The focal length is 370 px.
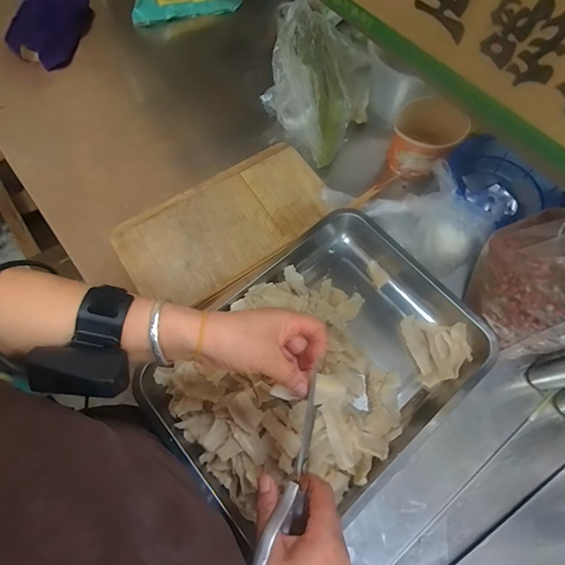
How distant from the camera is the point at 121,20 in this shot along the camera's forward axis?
1174 mm

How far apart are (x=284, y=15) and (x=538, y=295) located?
0.685 m

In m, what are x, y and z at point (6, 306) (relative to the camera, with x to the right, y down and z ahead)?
(-0.213, 0.018, 0.287)

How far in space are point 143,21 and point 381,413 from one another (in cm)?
90.5

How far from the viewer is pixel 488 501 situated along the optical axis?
18.87 inches

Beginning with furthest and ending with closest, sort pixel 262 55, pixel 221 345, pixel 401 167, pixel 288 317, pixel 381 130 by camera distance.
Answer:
1. pixel 262 55
2. pixel 381 130
3. pixel 401 167
4. pixel 288 317
5. pixel 221 345

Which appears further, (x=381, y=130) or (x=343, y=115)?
(x=381, y=130)

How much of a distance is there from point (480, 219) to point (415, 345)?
0.197 meters

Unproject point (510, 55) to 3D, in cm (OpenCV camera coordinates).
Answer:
(16.7, -16.6, 27.2)

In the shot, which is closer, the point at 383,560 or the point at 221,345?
the point at 221,345

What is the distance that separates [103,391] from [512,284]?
0.427m

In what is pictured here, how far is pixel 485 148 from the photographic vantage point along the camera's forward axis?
62.0 cm

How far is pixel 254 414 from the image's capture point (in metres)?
0.417

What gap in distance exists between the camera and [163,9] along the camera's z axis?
2.633 ft

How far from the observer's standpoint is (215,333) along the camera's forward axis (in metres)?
0.309

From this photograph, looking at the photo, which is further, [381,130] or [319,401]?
[381,130]

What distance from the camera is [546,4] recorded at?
0.239 metres

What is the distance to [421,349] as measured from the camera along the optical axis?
50.4 centimetres

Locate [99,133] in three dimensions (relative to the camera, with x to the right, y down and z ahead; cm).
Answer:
(-33.8, -27.6, 68.5)

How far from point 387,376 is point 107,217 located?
51.5 cm

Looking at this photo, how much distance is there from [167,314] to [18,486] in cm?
15.0

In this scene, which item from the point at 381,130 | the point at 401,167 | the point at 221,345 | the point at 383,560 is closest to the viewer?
the point at 221,345

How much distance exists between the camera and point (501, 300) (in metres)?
0.445
